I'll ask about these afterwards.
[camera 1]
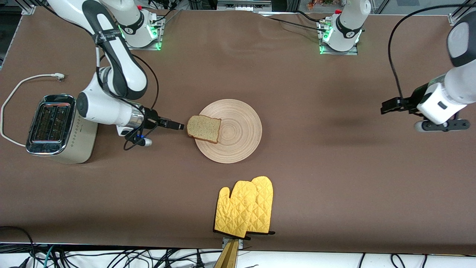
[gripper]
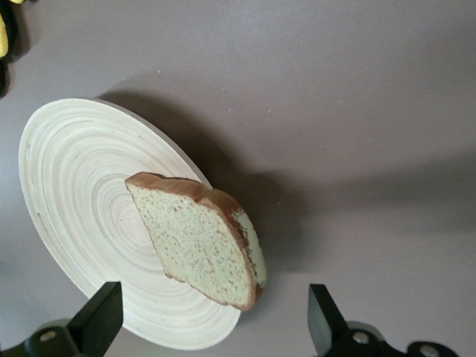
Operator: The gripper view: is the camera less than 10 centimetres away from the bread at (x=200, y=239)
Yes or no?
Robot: no
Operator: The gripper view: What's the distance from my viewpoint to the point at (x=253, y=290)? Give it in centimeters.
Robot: Its depth is about 23 centimetres.
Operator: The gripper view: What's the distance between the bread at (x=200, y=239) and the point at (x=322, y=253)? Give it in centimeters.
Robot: I get 10 centimetres.
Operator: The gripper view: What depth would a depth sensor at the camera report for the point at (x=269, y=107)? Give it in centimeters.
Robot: 24 centimetres.
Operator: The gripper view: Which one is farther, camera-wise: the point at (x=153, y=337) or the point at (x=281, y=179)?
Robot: I think the point at (x=153, y=337).
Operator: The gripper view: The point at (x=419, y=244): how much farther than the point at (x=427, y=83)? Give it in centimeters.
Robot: Looks like 4 centimetres.
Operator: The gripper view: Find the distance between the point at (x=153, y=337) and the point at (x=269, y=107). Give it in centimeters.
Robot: About 31 centimetres.
